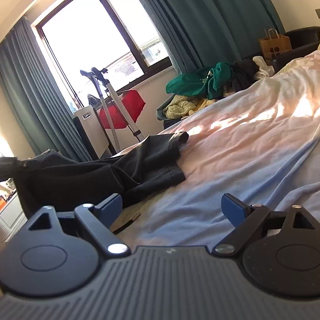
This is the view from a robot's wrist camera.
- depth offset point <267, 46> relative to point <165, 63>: -460 millimetres
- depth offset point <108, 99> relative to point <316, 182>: 1104 millimetres
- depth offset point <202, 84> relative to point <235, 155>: 1029 millimetres
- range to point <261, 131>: 373 millimetres
